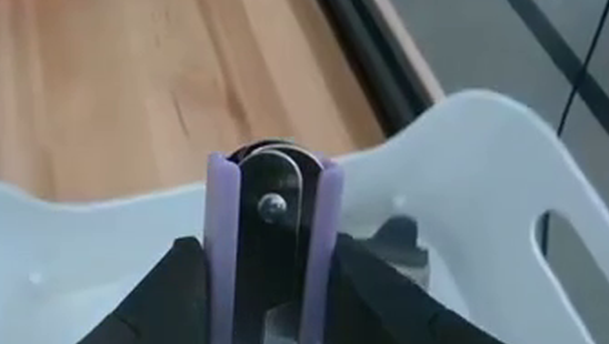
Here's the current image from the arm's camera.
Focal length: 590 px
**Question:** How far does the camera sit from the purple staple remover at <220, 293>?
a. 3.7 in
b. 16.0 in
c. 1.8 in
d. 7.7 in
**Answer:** a. 3.7 in

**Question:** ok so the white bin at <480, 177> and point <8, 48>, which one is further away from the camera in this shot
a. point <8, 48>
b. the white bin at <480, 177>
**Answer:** a. point <8, 48>

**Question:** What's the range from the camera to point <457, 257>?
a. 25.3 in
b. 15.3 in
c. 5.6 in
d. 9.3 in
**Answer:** d. 9.3 in

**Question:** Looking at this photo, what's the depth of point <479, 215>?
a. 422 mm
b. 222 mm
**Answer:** b. 222 mm

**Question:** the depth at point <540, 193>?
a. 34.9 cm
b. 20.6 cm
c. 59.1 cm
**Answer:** b. 20.6 cm

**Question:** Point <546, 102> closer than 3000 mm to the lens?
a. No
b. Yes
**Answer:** b. Yes

